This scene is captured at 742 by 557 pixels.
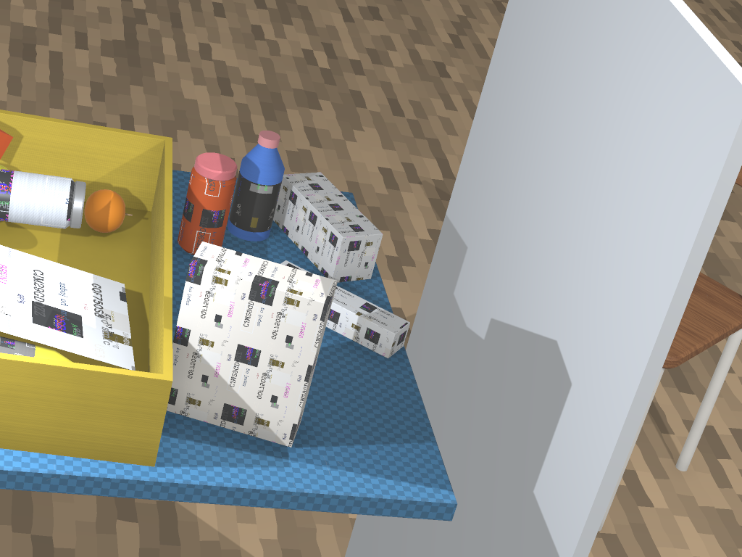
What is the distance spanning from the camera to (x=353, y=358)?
209.2cm

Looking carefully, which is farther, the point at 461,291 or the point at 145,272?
the point at 461,291

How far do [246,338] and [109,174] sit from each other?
532 millimetres

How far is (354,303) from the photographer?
2.135 meters

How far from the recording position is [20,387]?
1.724m

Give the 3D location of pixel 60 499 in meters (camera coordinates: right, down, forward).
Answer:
(-0.607, 0.431, 3.100)

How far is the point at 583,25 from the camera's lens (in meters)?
2.093

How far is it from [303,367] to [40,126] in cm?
61.8

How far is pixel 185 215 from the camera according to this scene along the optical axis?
7.224 feet

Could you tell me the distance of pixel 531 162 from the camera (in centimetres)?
222.3

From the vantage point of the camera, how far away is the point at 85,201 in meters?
2.276

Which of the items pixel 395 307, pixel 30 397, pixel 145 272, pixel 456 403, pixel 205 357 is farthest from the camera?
pixel 395 307

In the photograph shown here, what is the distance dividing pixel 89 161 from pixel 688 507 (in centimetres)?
186.9

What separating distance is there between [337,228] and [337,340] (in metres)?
0.188

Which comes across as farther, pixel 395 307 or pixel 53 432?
pixel 395 307

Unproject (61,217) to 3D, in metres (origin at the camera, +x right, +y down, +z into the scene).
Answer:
(-0.405, -0.079, 2.074)

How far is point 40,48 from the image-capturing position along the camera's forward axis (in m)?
4.875
